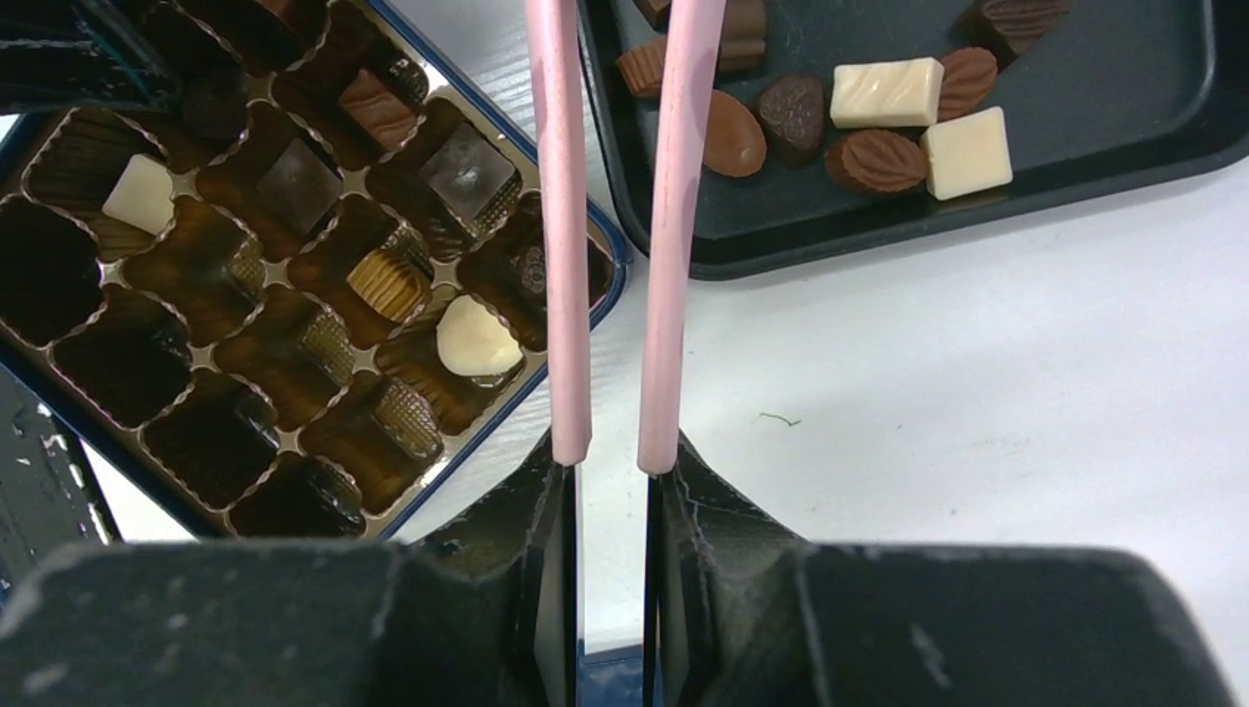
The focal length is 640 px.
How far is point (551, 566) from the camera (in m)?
0.07
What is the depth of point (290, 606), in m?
0.03
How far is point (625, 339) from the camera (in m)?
0.27
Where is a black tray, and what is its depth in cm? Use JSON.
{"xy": [1121, 96], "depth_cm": 23.7}
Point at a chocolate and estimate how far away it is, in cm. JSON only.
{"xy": [791, 99], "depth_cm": 23.0}
